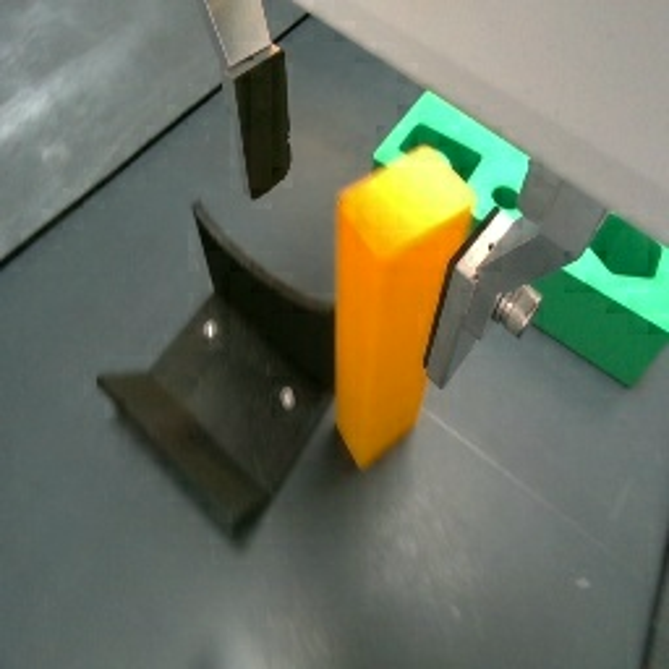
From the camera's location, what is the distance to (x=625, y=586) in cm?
23.7

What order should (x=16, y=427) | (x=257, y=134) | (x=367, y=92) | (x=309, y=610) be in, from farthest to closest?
(x=367, y=92), (x=16, y=427), (x=309, y=610), (x=257, y=134)

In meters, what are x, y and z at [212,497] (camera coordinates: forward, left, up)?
(0.226, 0.063, -0.068)

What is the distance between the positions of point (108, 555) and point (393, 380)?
192 millimetres

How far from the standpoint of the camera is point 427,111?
363 millimetres

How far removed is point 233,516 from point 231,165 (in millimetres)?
281

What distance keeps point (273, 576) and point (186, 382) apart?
0.389ft

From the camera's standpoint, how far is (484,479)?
0.874 ft

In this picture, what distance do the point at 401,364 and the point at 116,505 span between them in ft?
0.64

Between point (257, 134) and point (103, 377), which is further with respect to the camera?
point (103, 377)

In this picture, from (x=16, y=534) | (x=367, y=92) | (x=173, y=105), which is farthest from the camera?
(x=367, y=92)

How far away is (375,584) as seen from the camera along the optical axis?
240 millimetres

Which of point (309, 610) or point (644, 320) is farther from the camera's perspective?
point (644, 320)

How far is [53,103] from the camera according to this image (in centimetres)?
37.4

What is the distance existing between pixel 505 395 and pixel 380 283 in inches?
7.12

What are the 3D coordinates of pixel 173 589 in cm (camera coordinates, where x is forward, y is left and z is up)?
(24.0, 9.1, -11.3)

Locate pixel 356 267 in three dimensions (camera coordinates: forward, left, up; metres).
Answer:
(0.167, -0.012, 0.020)

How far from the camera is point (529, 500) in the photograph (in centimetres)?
26.0

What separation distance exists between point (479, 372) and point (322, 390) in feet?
0.39

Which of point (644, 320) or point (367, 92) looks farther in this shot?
point (367, 92)

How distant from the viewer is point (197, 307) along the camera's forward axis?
13.09 inches

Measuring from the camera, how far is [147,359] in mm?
311

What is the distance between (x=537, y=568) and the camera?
0.24 meters
